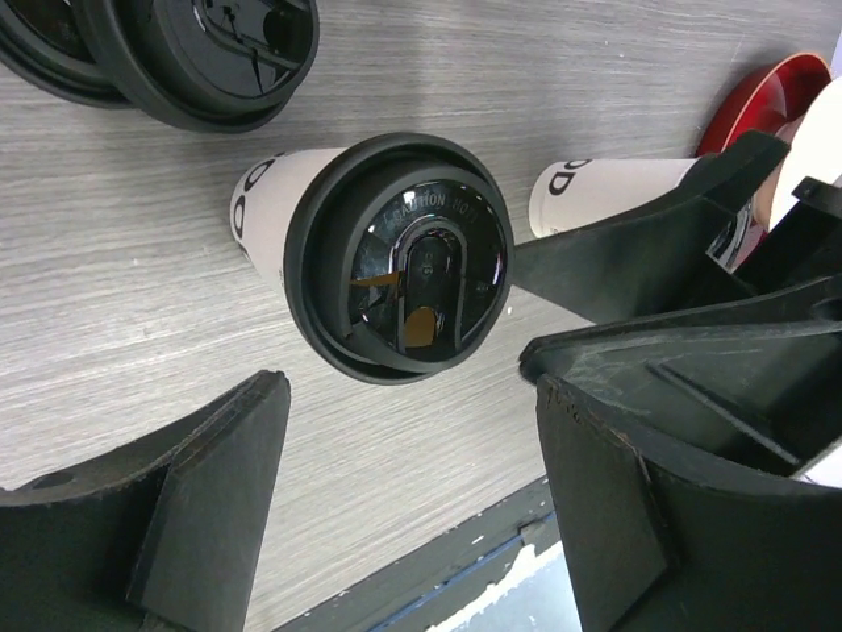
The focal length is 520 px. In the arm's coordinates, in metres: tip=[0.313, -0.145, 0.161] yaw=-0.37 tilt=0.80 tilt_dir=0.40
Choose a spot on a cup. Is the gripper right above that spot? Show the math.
Cup: at (384, 242)
Where the gripper would land: (361, 350)
Error right in the picture ≈ 0.009 m
Error up in the picture ≈ 0.035 m
Picture right, in the arm's axes = (cos(yaw), sin(yaw)) = (cos(-0.37), sin(-0.37)) = (0.932, -0.362)
Picture up, in the arm's axes = (-sin(yaw), cos(yaw)) = (0.362, 0.932)
Move = error right * picture right + error up * picture up = 0.009 * (0.932, -0.362) + 0.035 * (0.362, 0.932) = (0.021, 0.029) m
New position = tip + move = (0.313, -0.145) + (0.021, 0.029) = (0.334, -0.116) m
Length of the move = sqrt(0.021^2 + 0.029^2) = 0.036 m
Lined up (within 0.02 m)? 0.036 >= 0.02, so no
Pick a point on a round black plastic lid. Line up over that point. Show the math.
Round black plastic lid: at (42, 46)
Where the gripper would land: (361, 350)
Error right in the picture ≈ -0.063 m
Error up in the picture ≈ 0.094 m
Picture right, in the arm's axes = (cos(yaw), sin(yaw)) = (cos(-0.37), sin(-0.37)) = (0.932, -0.362)
Picture up, in the arm's axes = (-sin(yaw), cos(yaw)) = (0.362, 0.932)
Move = error right * picture right + error up * picture up = -0.063 * (0.932, -0.362) + 0.094 * (0.362, 0.932) = (-0.025, 0.110) m
New position = tip + move = (0.313, -0.145) + (-0.025, 0.110) = (0.288, -0.035) m
Length of the move = sqrt((-0.025)^2 + 0.110^2) = 0.113 m
Lined up already (within 0.02 m)? 0.113 >= 0.02, so no
